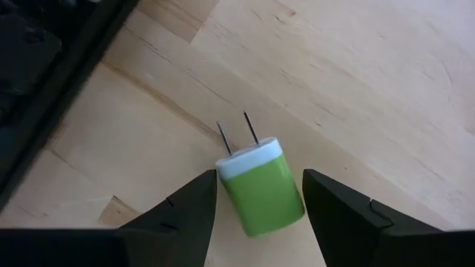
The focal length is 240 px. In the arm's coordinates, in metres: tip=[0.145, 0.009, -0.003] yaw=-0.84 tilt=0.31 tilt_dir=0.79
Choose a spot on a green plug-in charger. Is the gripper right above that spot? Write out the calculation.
Green plug-in charger: pixel (257, 181)
Going straight down, the gripper lands at: (261, 177)
Error right in the picture ≈ -0.003 m
Error up in the picture ≈ 0.003 m
Picture right, in the arm's axes = (cos(yaw), sin(yaw)) = (cos(-0.84), sin(-0.84)) = (0.667, -0.745)
Picture up, in the arm's axes = (-sin(yaw), cos(yaw)) = (0.745, 0.667)
Move = error right × picture right + error up × picture up = -0.003 × (0.667, -0.745) + 0.003 × (0.745, 0.667) = (0.000, 0.004) m
New position = tip + move = (0.145, 0.009) + (0.000, 0.004) = (0.145, 0.013) m
Length of the move = √(0.000² + 0.004²) = 0.004 m
Lined up (within 0.02 m)? 0.004 < 0.02, so yes
